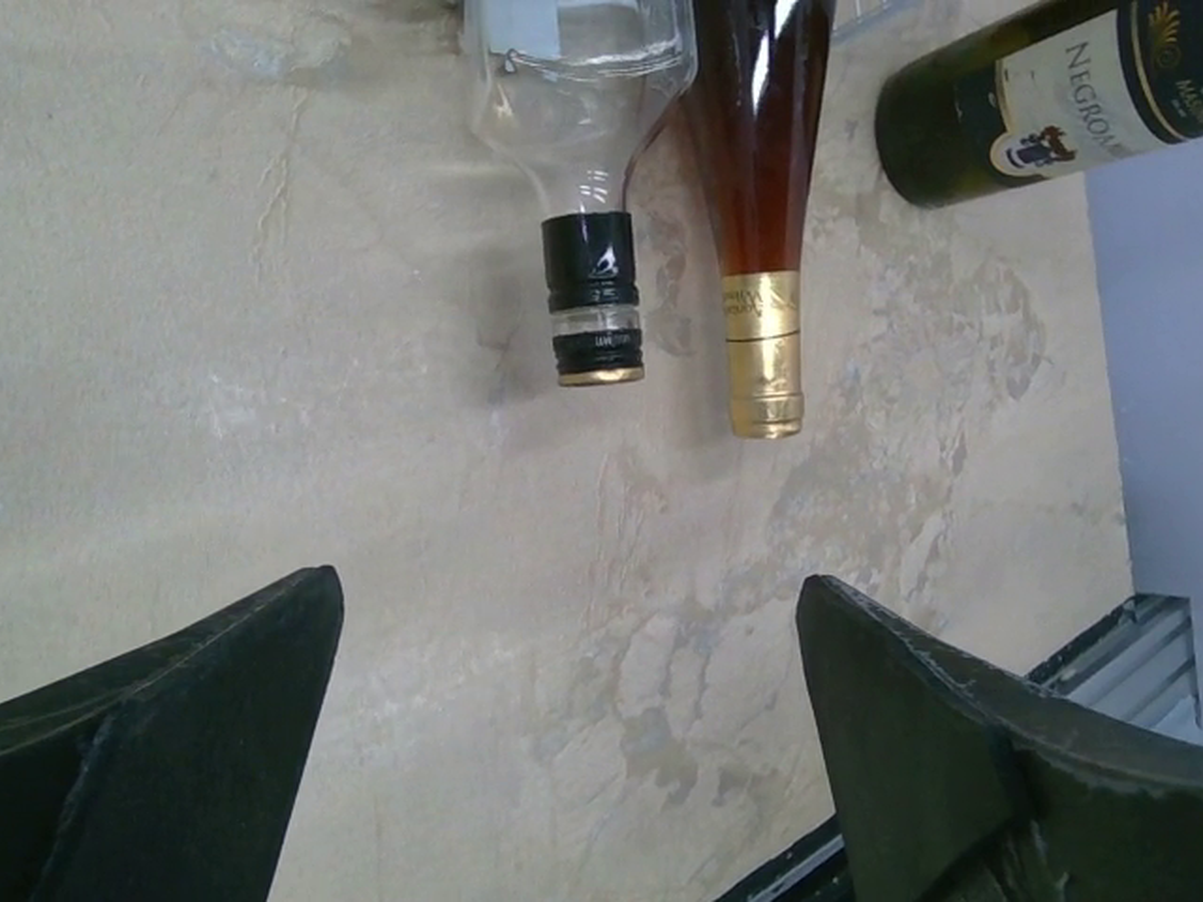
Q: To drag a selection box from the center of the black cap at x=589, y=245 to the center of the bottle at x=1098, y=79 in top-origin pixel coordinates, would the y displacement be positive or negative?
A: negative
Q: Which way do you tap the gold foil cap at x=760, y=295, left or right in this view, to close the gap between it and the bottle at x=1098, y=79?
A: right
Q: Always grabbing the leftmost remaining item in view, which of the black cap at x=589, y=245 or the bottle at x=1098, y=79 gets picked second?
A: the bottle
